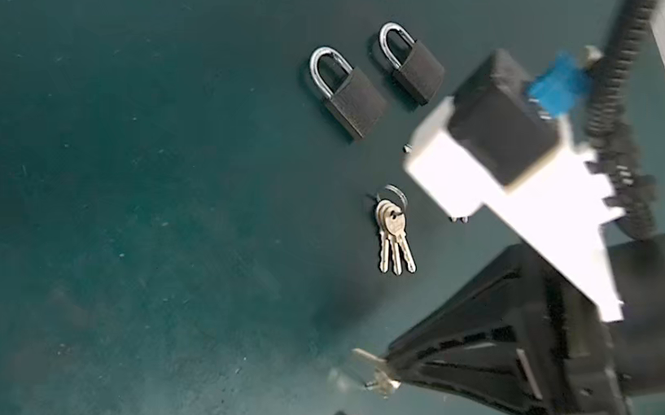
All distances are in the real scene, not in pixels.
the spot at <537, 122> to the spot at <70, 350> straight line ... 7.7 in
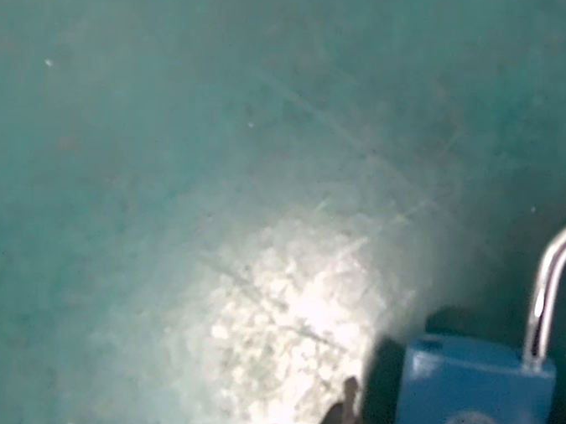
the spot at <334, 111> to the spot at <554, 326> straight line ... 2.1 in
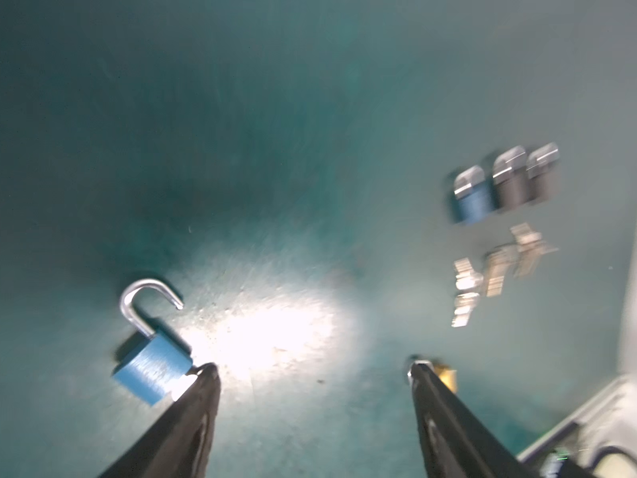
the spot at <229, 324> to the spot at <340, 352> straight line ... 3.3 in
